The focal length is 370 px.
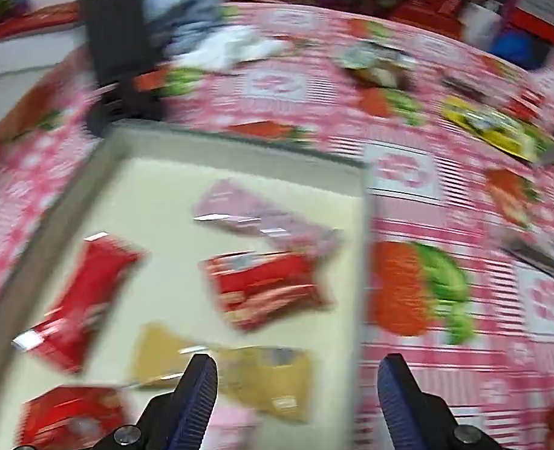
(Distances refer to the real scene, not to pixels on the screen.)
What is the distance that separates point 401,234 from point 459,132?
0.630 feet

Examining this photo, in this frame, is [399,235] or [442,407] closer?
[442,407]

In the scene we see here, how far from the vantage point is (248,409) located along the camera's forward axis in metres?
0.17

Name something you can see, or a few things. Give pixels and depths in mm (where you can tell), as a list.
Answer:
- gold packet (270,380): 178 mm
- tray (348,279)

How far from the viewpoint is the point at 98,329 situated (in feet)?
0.65

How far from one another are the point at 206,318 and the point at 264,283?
42mm

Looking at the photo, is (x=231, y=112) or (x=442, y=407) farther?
(x=231, y=112)

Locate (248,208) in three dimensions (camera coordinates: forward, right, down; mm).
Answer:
(249, -19, -11)

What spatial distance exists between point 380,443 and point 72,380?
0.18m

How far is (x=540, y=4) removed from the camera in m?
1.21

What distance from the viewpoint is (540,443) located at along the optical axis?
0.548 ft

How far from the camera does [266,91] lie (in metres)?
0.39

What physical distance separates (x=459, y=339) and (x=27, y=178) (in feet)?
1.21

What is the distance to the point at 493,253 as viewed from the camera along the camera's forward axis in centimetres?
26.7

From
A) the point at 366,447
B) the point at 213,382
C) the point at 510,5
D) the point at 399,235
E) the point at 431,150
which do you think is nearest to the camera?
the point at 213,382

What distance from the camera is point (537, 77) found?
570 mm

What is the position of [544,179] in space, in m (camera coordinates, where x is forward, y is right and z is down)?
(0.349, 0.307, -0.062)

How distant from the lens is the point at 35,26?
4.234 ft
